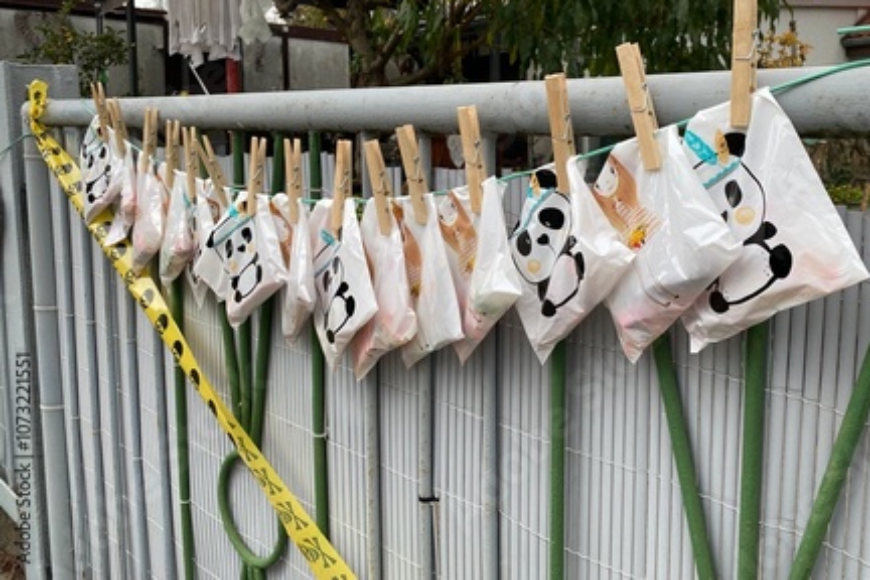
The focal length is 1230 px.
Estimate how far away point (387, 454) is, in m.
0.907
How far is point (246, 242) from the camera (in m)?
0.923
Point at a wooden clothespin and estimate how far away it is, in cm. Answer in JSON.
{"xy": [744, 53], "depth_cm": 62.2}
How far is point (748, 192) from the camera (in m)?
0.617
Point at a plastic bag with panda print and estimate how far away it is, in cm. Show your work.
Location: (766, 222)
Endpoints: (752, 95), (774, 313)
Span in pixels = sqrt((774 - 752)^2 + (313 - 95)^2) = 219 px
True span: about 10.9 cm
Distance from the camera = focal length * true span / span in pixels = 1230 * 10.9 / 219 = 61.2 cm
